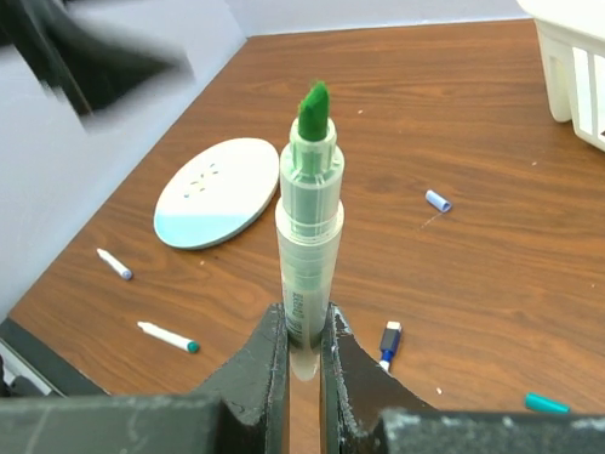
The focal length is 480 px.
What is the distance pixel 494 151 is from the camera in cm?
54.3

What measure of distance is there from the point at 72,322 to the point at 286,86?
19.73 inches

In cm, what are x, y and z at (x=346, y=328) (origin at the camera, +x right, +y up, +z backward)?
(1.1, -2.5, -11.8)

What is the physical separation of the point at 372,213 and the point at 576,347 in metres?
0.258

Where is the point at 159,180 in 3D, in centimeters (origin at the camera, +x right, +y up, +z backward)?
(-23.9, 7.7, -80.6)

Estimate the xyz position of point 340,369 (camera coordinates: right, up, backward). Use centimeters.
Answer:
(0.7, -2.7, -9.0)

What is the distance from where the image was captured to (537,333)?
1.295 ft

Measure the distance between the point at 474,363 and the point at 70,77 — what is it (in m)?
0.379

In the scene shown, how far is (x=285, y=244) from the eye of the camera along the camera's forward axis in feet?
0.311

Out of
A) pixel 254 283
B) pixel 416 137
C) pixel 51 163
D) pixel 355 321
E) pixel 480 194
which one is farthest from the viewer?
pixel 51 163

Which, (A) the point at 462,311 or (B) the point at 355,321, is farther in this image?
(B) the point at 355,321

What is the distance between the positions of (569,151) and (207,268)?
1.447 feet

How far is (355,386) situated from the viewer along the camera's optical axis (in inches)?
3.19

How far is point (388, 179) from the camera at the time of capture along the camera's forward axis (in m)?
0.585

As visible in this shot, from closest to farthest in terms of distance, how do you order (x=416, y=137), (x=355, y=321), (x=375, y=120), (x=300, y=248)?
(x=300, y=248)
(x=355, y=321)
(x=416, y=137)
(x=375, y=120)

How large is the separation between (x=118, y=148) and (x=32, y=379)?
1.398ft

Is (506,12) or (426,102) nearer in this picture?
(426,102)

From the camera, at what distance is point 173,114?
0.946 metres

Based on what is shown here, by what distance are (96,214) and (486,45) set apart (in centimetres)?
67.3

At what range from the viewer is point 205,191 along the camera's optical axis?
0.714 m

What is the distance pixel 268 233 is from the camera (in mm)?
612

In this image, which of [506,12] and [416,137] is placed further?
[506,12]

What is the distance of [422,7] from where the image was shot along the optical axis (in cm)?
76.4
